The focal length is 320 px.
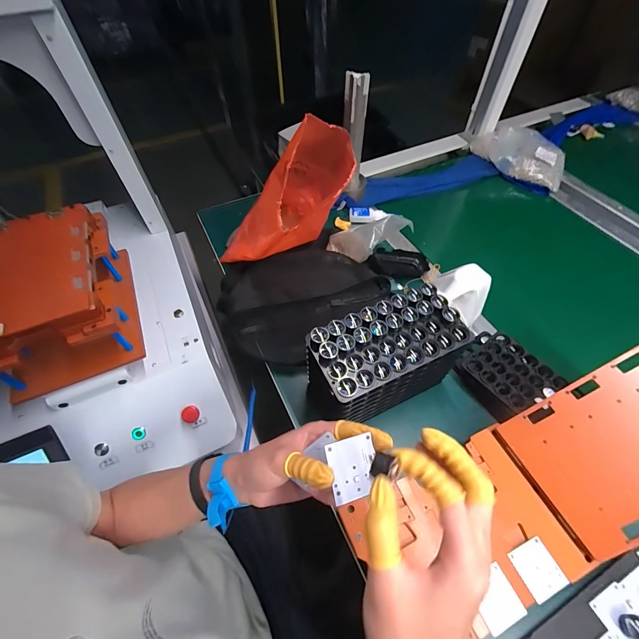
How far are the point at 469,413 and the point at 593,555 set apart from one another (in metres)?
0.20

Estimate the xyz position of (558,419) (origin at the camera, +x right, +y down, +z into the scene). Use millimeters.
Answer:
(299, 126, 406)

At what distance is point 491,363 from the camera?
495 millimetres

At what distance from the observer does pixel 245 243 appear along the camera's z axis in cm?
58.6

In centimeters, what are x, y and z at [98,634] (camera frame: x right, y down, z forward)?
(-15.9, 22.6, 23.3)

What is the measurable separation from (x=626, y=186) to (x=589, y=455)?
1.15 m

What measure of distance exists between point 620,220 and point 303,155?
0.74 metres

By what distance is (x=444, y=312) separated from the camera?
42.0 cm

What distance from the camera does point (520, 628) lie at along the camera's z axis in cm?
35.9

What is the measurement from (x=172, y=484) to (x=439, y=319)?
0.38 metres

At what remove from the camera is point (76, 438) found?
528 mm

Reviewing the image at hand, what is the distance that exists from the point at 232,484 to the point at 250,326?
297 millimetres

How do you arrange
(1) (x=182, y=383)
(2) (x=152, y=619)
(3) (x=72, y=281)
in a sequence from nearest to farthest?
(2) (x=152, y=619) < (3) (x=72, y=281) < (1) (x=182, y=383)

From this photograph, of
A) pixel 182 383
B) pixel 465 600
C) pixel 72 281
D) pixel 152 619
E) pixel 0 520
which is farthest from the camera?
pixel 182 383

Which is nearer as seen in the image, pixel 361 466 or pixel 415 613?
pixel 415 613

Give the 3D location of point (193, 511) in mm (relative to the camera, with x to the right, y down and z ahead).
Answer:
(-141, 216, 364)

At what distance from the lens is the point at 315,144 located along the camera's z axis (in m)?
0.55

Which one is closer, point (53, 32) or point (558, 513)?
point (558, 513)

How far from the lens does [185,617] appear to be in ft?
1.07

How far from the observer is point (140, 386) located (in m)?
0.55

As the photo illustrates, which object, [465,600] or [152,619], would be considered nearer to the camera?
[465,600]

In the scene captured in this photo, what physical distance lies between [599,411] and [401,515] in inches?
10.64

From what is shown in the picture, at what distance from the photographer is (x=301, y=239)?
0.65 m
